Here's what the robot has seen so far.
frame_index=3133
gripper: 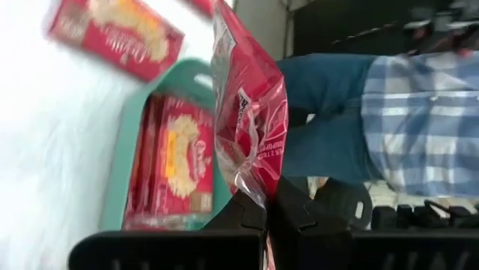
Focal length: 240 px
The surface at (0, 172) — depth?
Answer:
0.230 m
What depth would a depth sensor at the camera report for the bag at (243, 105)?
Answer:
0.090 m
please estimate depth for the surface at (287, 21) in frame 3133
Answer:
2.559 m
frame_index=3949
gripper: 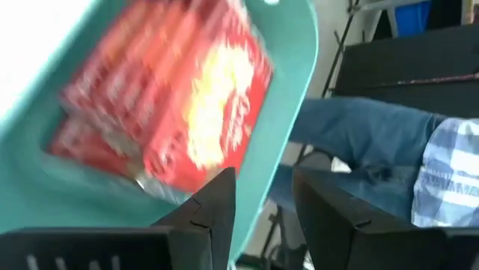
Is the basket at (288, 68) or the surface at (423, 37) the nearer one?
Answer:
the basket at (288, 68)
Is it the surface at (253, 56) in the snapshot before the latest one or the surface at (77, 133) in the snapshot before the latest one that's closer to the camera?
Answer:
the surface at (253, 56) in the snapshot before the latest one
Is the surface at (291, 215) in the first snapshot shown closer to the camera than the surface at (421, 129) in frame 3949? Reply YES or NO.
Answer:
YES
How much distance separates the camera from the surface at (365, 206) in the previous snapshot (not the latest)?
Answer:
1.274 m
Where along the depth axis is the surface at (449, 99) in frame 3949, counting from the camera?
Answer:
1.670 m
